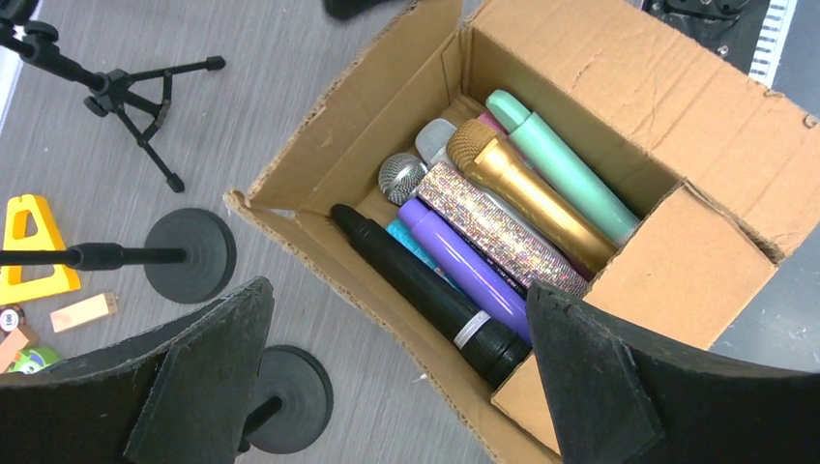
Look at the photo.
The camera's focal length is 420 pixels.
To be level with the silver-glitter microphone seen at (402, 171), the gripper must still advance 22 cm.
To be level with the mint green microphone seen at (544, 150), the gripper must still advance 20 cm.
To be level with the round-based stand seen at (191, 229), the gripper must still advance 22 cm.
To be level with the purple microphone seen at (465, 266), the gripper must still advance 13 cm.
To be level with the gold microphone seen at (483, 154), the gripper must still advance 19 cm.
